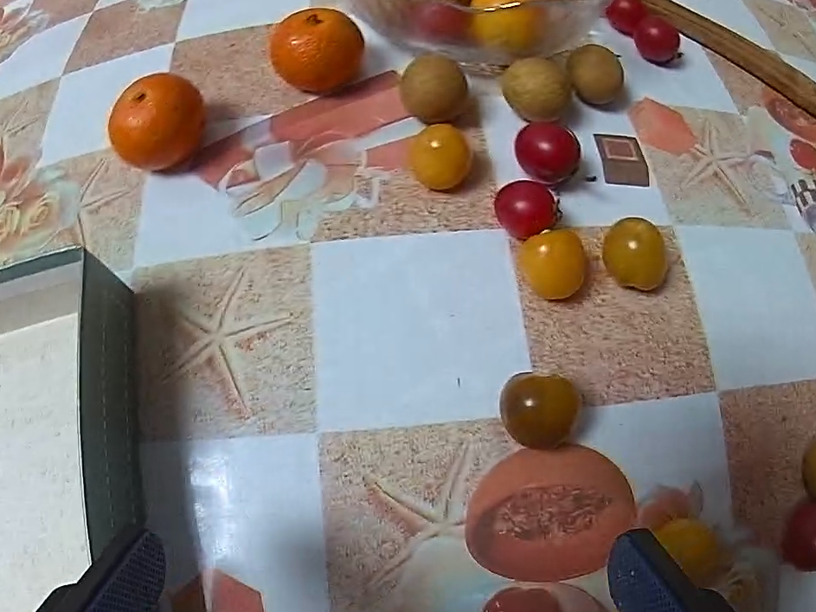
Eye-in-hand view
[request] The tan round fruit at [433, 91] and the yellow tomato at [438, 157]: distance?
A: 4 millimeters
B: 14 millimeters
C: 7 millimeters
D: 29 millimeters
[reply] D
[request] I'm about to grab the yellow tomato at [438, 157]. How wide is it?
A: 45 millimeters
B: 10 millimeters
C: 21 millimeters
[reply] C
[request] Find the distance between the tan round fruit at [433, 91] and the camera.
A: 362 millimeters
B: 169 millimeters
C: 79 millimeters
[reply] B
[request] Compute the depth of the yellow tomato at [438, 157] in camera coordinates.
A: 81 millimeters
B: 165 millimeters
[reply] B
